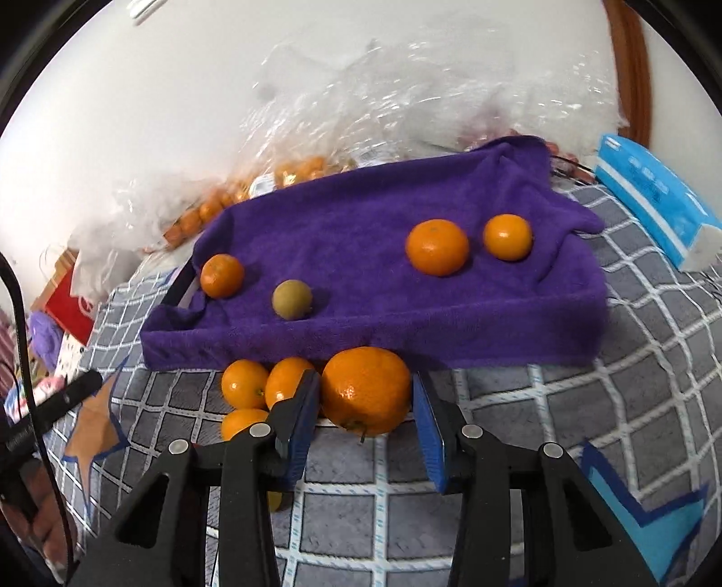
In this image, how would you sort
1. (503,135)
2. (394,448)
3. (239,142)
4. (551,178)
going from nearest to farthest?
(394,448), (551,178), (503,135), (239,142)

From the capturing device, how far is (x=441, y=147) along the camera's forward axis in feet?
0.92

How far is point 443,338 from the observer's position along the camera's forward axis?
0.421 ft

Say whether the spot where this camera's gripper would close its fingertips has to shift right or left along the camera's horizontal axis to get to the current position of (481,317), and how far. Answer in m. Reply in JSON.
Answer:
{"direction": "right", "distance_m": 0.051}

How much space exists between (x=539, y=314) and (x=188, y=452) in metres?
0.15

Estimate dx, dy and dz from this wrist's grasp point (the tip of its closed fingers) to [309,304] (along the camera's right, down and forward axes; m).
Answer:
(-0.039, -0.039, 0.054)

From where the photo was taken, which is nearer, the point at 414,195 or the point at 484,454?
the point at 484,454

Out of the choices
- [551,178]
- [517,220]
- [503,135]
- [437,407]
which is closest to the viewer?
[437,407]

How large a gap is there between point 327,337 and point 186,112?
1.637 ft

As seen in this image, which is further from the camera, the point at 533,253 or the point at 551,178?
the point at 551,178

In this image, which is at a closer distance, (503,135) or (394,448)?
(394,448)

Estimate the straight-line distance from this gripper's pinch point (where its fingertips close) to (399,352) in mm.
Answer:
23

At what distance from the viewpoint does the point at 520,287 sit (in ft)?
0.51

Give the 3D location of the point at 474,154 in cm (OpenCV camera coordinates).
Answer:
(11.0, -15.5, 23.6)

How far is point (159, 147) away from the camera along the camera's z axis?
1.178 ft

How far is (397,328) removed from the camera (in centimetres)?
12.9

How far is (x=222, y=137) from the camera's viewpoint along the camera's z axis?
366 millimetres

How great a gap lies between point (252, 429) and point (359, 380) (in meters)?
0.04

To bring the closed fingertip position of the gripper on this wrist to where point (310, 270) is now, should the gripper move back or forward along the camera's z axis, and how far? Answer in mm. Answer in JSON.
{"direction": "forward", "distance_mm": 93}

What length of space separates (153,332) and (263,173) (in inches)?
10.89

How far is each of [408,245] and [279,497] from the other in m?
0.17

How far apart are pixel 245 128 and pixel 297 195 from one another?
166 mm

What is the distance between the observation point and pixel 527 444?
10.2cm

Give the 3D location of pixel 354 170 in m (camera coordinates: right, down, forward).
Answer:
(-0.013, -0.145, 0.269)

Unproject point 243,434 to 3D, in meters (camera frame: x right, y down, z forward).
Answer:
(-0.037, 0.038, 0.071)

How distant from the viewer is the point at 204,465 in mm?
60

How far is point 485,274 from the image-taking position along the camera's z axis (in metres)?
0.17
